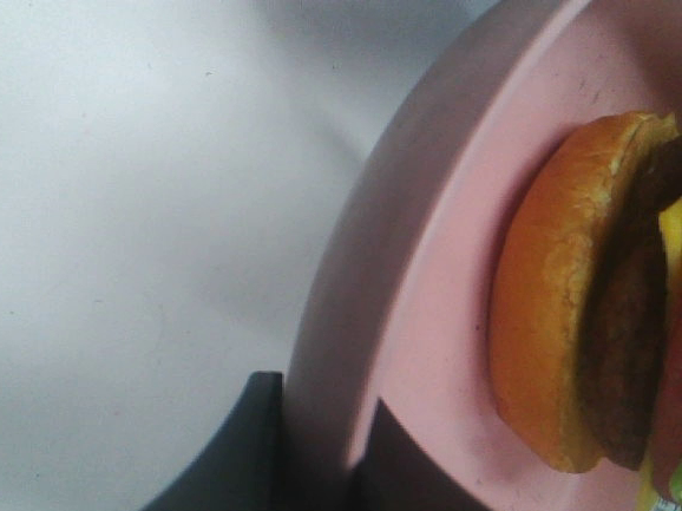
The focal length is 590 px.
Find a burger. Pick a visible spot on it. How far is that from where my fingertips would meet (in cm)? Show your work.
Where the fingertips would meet: at (305, 413), depth ≈ 12.0 cm
Burger: at (570, 296), depth ≈ 13.0 cm
Forward = object depth - fingertip depth = 13.0 - 12.0 = 1.0 cm
Right of the fingertips ≈ 5.8 cm
Down from the fingertips ≈ -2.3 cm
Total distance = √(forward² + right² + down²) = √(1.0² + 5.8² + (-2.3)²) = 6.3 cm
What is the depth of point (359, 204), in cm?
8.4
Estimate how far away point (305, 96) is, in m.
0.27
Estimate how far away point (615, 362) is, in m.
0.13
